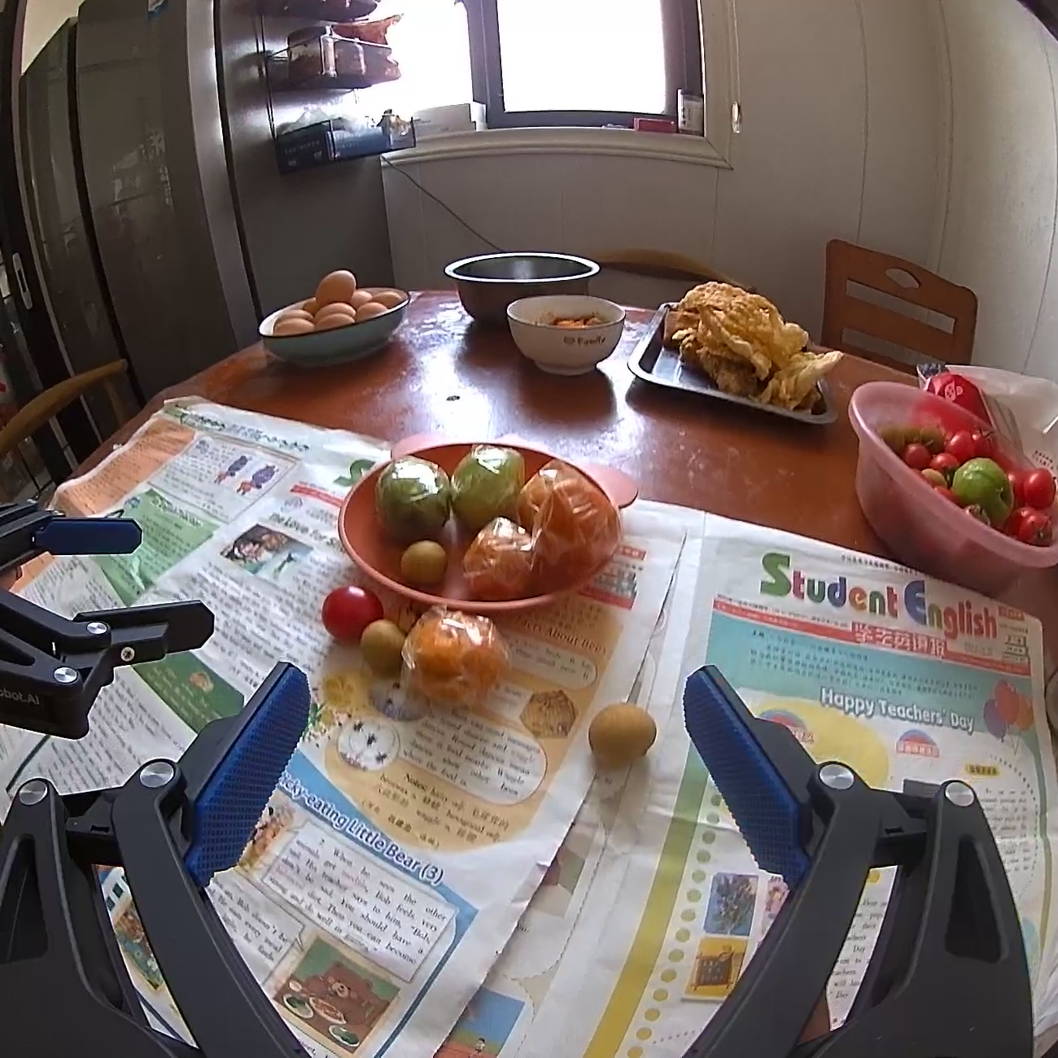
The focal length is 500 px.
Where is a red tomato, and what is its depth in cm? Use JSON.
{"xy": [354, 612], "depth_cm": 22.7}
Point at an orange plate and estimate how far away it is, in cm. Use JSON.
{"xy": [364, 542], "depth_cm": 26.9}
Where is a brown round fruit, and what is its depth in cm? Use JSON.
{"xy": [621, 734], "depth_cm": 17.5}
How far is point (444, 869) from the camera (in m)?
0.155
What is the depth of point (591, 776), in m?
0.182
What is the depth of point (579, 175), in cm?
97.1
